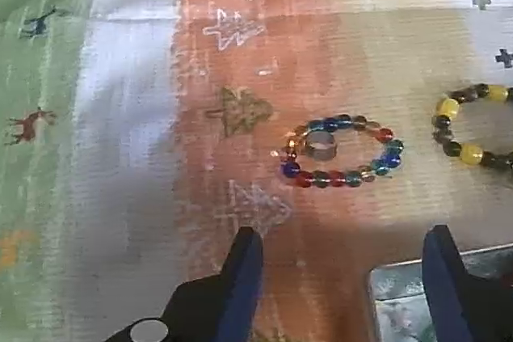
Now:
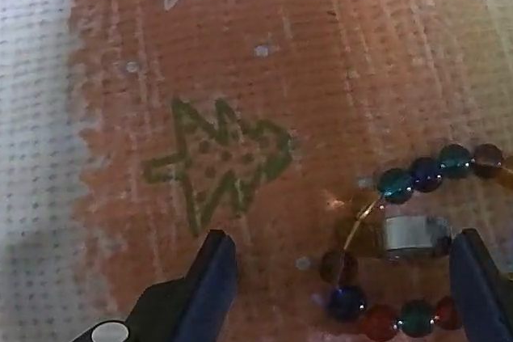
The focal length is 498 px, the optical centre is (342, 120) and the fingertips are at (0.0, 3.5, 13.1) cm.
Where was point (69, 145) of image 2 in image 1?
[169, 101]
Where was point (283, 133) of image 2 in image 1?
[270, 105]
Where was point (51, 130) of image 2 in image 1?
[160, 94]
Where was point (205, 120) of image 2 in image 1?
[235, 95]
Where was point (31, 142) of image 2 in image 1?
[149, 98]
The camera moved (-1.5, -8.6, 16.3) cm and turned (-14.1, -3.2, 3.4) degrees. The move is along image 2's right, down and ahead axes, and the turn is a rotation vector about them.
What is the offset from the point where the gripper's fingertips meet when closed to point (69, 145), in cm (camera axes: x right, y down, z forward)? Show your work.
Match in image 1: (169, 101)
Lens distortion: large, but it mostly cancels out here
Without the rotation = (169, 101) rotated by (14.1, 3.2, -3.4) degrees = (189, -14)
Disparity in y = -14 - 145 = -159 px
Pixels from centre = -14 - 120 = -134 px
Depth = (focal length * move down - pixels from centre * move ahead) / disparity = (498 * (-8.6) - (-134) * 16.3) / (-159) = (-4282.8 - (-2184.2)) / (-159) = -2098.6 / (-159) = 13.2 cm
Right of the camera ~ -8.1 cm
Down from the camera ~ 0.7 cm
Offset = (right, down, depth) - fingertips = (-8.1, 0.7, 13.2) - (0.0, 3.5, 13.1) = (-8.1, -2.8, 0.1) cm
Between the fingers? no
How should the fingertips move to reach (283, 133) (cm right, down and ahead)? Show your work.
Match in image 1: (270, 105)
Lens distortion: small
Without the rotation = (270, 105) rotated by (14.1, 3.2, -3.4) degrees = (292, -17)
Disparity in y = -17 - 133 = -150 px
Pixels from centre = -17 - 120 = -137 px
Depth = (focal length * move down - pixels from centre * move ahead) / disparity = (498 * (-8.6) - (-137) * 16.3) / (-150) = (-4282.8 - (-2233.1)) / (-150) = -2049.7 / (-150) = 13.7 cm
Right of the camera = (x - centre x) * depth / focal length = (283 - 342) * 13.7 / 498 = -1.6 cm
Down from the camera = (y - centre y) * depth / focal length = (133 - 120) * 13.7 / 498 = 0.4 cm
Offset = (right, down, depth) - fingertips = (-1.6, 0.4, 13.7) - (0.0, 3.5, 13.1) = (-1.6, -3.1, 0.6) cm
Between the fingers? no
